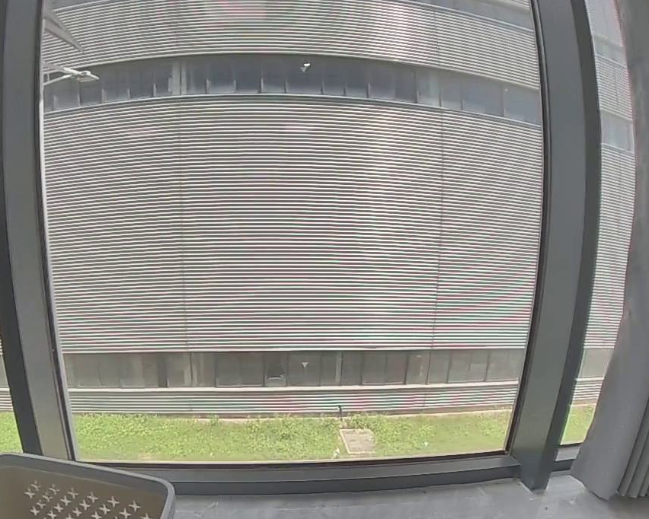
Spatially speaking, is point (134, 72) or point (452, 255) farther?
point (452, 255)

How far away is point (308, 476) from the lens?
1.021 meters

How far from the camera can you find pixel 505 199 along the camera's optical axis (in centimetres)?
116.5

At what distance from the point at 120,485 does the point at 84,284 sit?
2.025 feet

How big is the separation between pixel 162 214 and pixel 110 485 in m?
0.671

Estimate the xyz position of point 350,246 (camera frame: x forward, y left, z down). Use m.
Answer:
(1.067, -0.069, -0.033)

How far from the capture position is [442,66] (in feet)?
3.604

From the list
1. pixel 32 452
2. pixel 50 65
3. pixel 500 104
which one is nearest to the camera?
pixel 32 452

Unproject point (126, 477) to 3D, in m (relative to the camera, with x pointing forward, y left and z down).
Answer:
(0.477, 0.291, 0.321)

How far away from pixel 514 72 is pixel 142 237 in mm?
1159

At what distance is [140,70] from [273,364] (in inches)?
33.47

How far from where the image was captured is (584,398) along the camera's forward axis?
1.221 m

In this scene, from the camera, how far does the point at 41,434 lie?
0.770 m

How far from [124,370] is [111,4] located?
99.6cm

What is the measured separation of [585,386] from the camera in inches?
47.96

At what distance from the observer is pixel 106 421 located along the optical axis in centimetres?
94.1

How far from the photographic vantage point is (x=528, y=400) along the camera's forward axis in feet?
3.846

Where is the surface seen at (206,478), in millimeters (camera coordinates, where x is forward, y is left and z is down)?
(952, 314, 606)

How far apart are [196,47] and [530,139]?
0.954 metres

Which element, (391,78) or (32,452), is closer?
(32,452)

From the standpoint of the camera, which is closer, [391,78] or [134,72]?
[134,72]

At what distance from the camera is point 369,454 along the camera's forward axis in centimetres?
112.1

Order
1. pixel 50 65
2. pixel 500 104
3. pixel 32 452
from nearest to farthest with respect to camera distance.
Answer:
pixel 32 452
pixel 50 65
pixel 500 104
